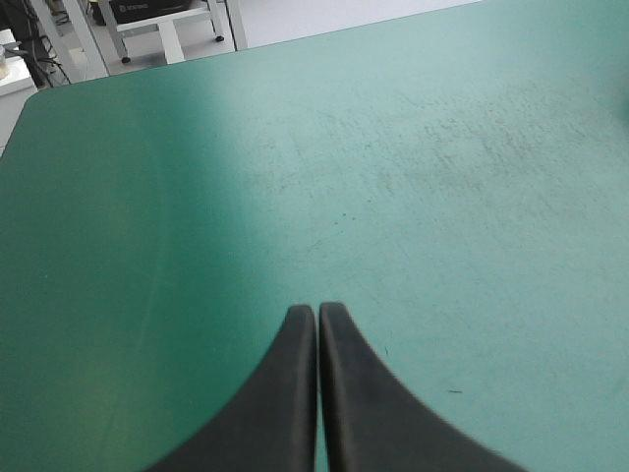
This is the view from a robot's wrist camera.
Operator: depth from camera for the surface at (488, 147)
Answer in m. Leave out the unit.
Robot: 0.495
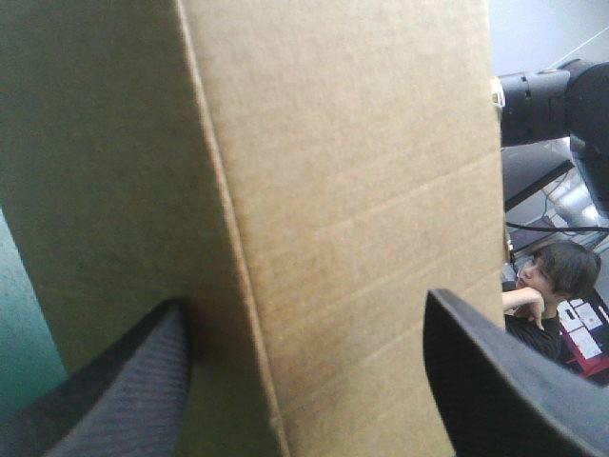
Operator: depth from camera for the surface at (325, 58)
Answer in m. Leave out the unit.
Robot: 0.121
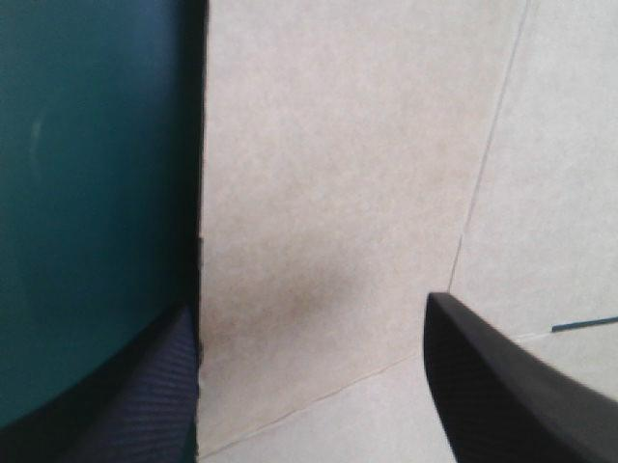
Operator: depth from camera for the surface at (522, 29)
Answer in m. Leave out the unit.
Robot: 0.154
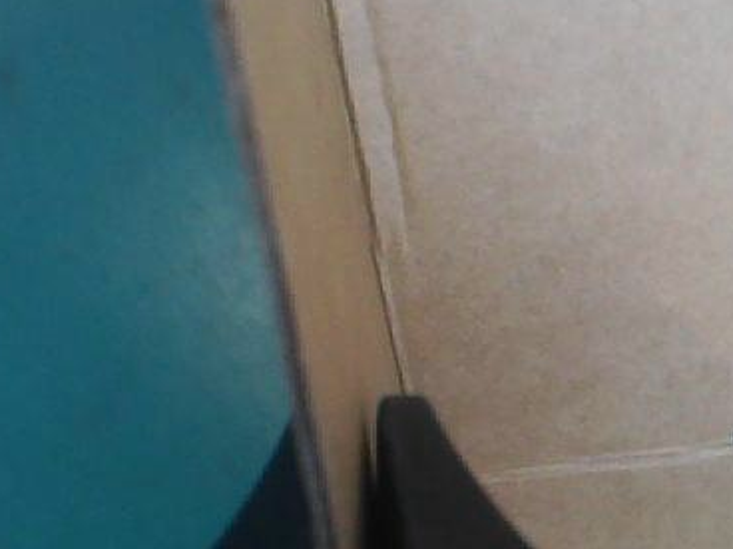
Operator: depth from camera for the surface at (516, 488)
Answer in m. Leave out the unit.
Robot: 0.208
